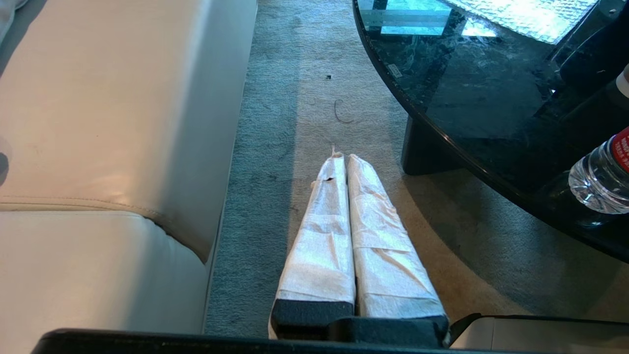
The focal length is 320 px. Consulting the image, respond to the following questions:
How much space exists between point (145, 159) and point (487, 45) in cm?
49.5

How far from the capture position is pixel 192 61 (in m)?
0.474

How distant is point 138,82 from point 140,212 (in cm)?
18.8

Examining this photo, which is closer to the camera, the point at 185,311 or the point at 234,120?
the point at 185,311

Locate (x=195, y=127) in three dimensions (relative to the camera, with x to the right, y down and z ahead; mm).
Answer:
(-177, -85, 473)

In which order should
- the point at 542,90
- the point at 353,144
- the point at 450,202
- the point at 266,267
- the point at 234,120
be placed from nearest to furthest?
the point at 542,90
the point at 234,120
the point at 266,267
the point at 450,202
the point at 353,144

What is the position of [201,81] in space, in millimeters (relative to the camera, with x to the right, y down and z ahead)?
(-177, -161, 498)

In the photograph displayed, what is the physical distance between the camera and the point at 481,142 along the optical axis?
14.94 inches

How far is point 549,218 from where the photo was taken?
0.339 m

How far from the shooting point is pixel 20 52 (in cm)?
45.1

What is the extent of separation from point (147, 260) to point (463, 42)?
0.512 metres

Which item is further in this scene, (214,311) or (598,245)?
(214,311)

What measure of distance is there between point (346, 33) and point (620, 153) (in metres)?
1.016

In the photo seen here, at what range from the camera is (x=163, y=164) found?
1.315 feet

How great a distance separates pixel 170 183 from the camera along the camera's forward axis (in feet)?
1.326

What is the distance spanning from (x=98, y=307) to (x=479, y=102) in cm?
49.2

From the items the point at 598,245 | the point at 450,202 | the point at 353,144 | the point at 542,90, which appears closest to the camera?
the point at 598,245

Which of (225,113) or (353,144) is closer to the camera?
(225,113)

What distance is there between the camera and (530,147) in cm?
37.5

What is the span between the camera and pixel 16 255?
0.332 m

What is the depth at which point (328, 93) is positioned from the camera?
1013 mm

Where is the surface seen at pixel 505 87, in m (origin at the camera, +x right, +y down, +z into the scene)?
(0.255, -0.129, 0.419)

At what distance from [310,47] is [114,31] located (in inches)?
29.42
